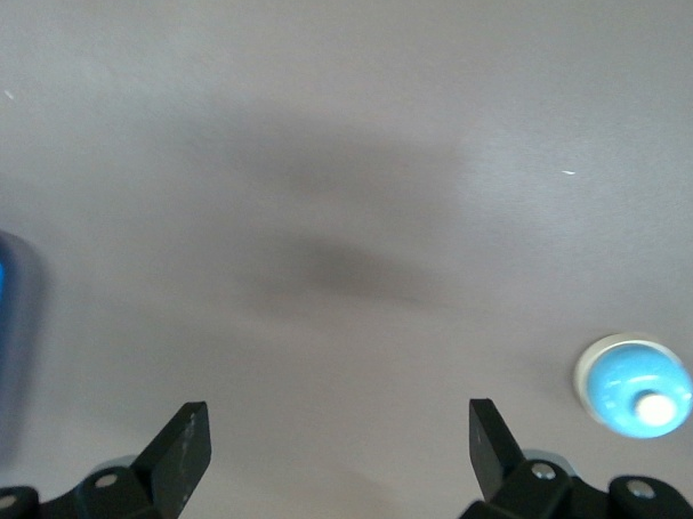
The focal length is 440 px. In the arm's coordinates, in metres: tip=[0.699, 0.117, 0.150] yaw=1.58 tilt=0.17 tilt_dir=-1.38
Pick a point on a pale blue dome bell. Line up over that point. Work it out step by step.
Pale blue dome bell: pixel (633, 384)
Spot straight below the gripper: (385, 300)
Offset right in the picture: about 0.153 m
Offset up in the picture: about -0.039 m
Picture right, in the arm's axes = (cos(yaw), sin(yaw)) = (cos(1.58), sin(1.58)) = (-0.009, 1.000)
Picture up, in the arm's axes = (-sin(yaw), cos(yaw)) = (-1.000, -0.009)
Move = offset right * picture right + offset up * picture up = 0.153 * (-0.009, 1.000) + (-0.039) * (-1.000, -0.009) = (0.038, 0.153) m
New position = tip + move = (0.699, 0.117) + (0.038, 0.153) = (0.737, 0.270) m
Length of the move = sqrt(0.038^2 + 0.153^2) = 0.158 m
Already lined up (within 0.02 m)? 0.158 >= 0.02, so no
